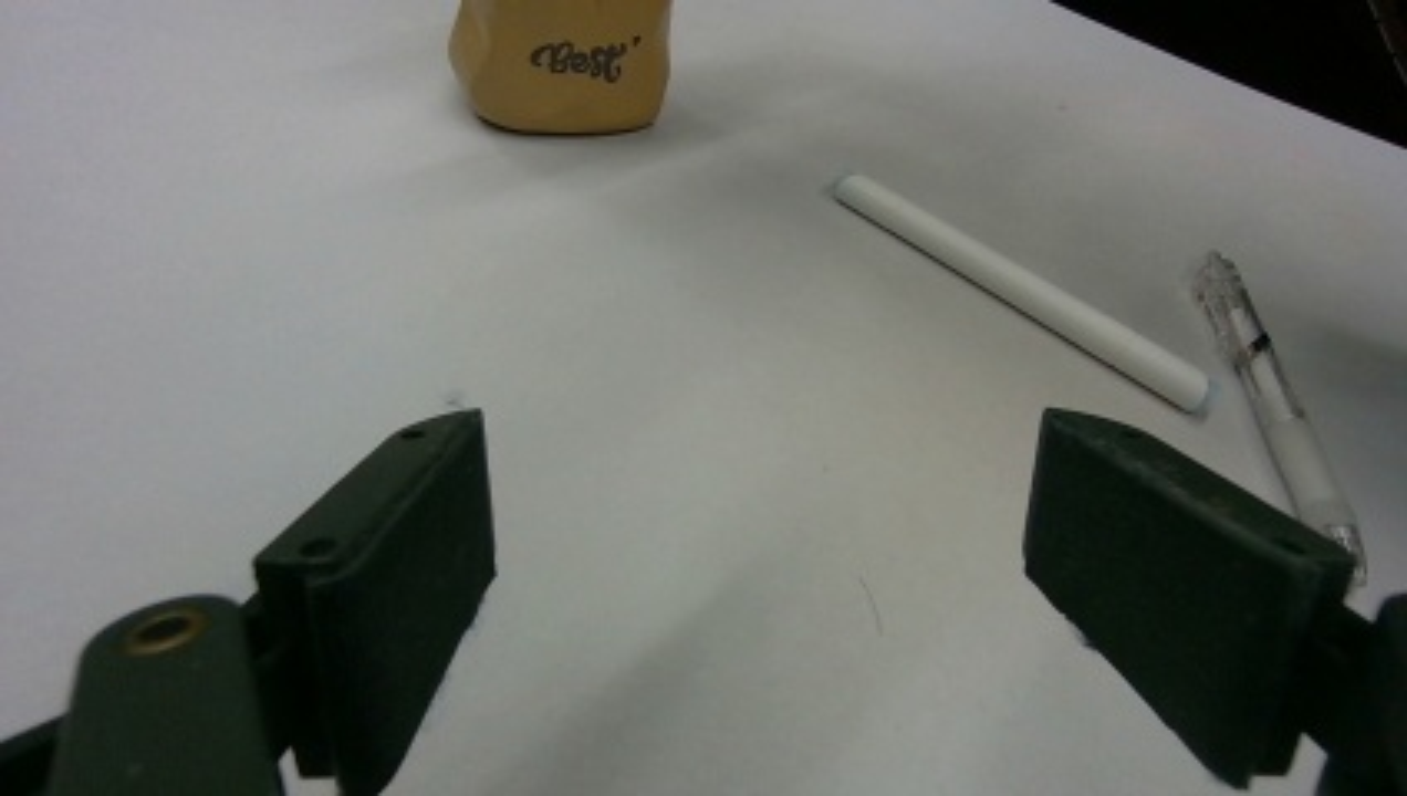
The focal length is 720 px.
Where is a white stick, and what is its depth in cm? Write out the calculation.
Location: (1056, 310)
Endpoints: (842, 180), (1203, 397)
Size in pixels = sqrt((1203 - 842)^2 + (397 - 180)^2) = 421 px
Actual size ≈ 14.1 cm
Depth = focal length * actual size / size in pixels = 720 * 14.1 / 421 = 24.1 cm
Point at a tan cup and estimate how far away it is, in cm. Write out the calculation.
Location: (559, 61)
Endpoints: (456, 66), (668, 66)
Size in pixels = 668 - 456 = 212 px
Actual size ≈ 7.9 cm
Depth = focal length * actual size / size in pixels = 720 * 7.9 / 212 = 26.8 cm
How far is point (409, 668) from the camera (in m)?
0.073
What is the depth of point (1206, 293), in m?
0.270
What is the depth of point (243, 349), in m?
0.186
